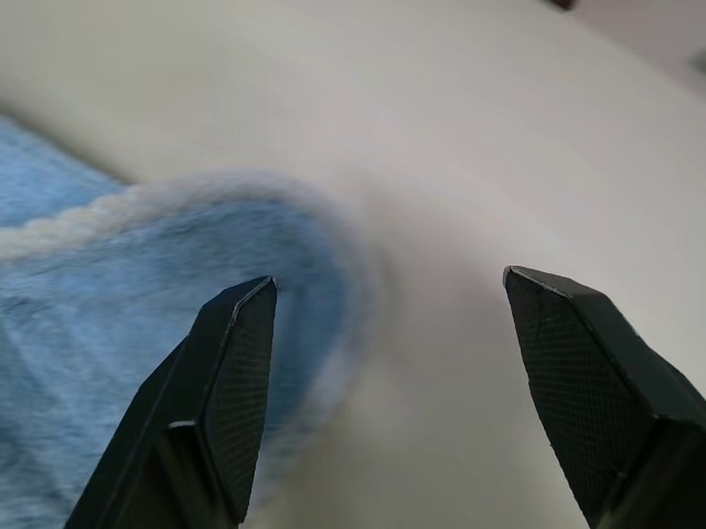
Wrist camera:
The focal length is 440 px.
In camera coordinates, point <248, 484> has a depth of 7.3 centimetres.
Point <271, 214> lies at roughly 12.6 centimetres from the camera.
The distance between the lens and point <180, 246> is 12.0 centimetres.
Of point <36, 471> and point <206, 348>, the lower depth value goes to point <206, 348>.
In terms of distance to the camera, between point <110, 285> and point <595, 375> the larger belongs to point <110, 285>.
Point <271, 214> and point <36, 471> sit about 8.2 centimetres from each other.
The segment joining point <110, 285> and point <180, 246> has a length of 2.1 centimetres.
